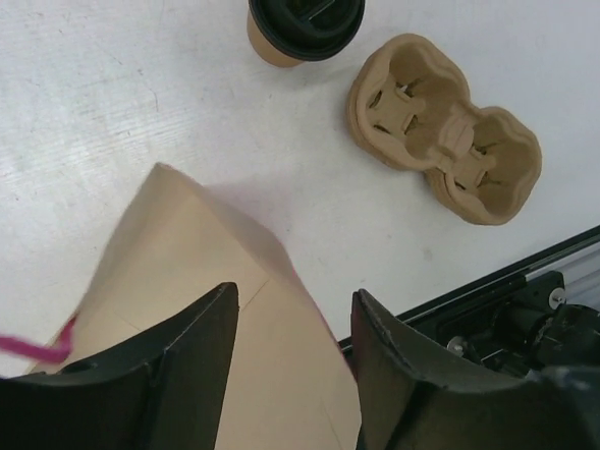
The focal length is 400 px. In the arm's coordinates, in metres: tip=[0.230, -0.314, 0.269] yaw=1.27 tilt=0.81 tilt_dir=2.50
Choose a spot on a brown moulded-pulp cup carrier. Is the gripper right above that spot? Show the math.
Brown moulded-pulp cup carrier: at (414, 117)
Spot straight below the gripper: (216, 232)
Offset right in the picture ≈ 0.195 m
Offset up in the picture ≈ 0.117 m
Picture right, in the arm's axes = (cos(yaw), sin(yaw)) = (cos(1.27), sin(1.27)) = (0.296, 0.955)
Picture up, in the arm's axes = (-sin(yaw), cos(yaw)) = (-0.955, 0.296)
Move = offset right × picture right + offset up × picture up = 0.195 × (0.296, 0.955) + 0.117 × (-0.955, 0.296) = (-0.054, 0.221) m
Goal = tip + move = (0.230, -0.314) + (-0.054, 0.221) = (0.176, -0.093) m
Distance to move = √((-0.054)² + 0.221²) = 0.228 m
Lined up (within 0.02 m)? 0.228 ≥ 0.02, so no
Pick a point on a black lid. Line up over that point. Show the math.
Black lid: at (307, 30)
Spot straight below the gripper: (216, 232)
Offset right in the picture ≈ 0.051 m
Offset up in the picture ≈ 0.151 m
Picture right, in the arm's axes = (cos(yaw), sin(yaw)) = (cos(1.27), sin(1.27)) = (0.296, 0.955)
Picture up, in the arm's axes = (-sin(yaw), cos(yaw)) = (-0.955, 0.296)
Move = offset right × picture right + offset up × picture up = 0.051 × (0.296, 0.955) + 0.151 × (-0.955, 0.296) = (-0.129, 0.093) m
Goal = tip + move = (0.230, -0.314) + (-0.129, 0.093) = (0.101, -0.221) m
Distance to move = √((-0.129)² + 0.093²) = 0.159 m
Already lined up (within 0.02 m)? 0.159 ≥ 0.02, so no
